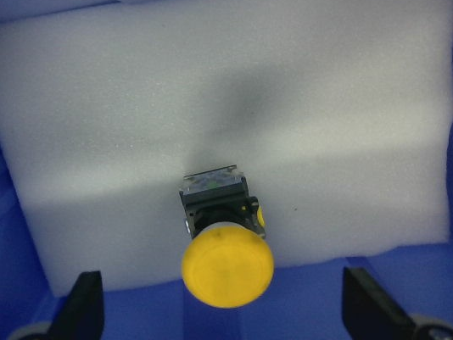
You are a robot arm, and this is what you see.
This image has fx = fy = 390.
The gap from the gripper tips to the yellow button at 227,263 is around 2 cm.
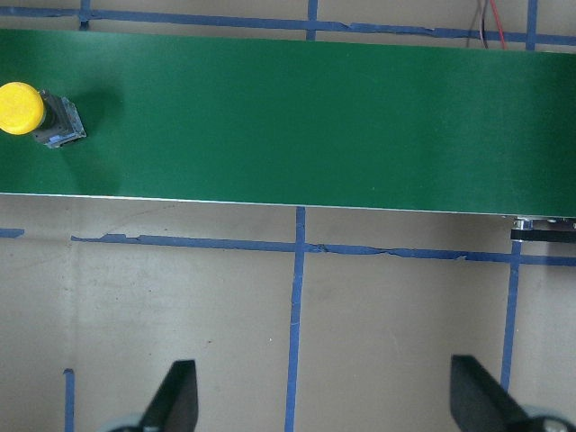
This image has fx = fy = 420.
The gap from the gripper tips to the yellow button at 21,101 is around 30 cm.
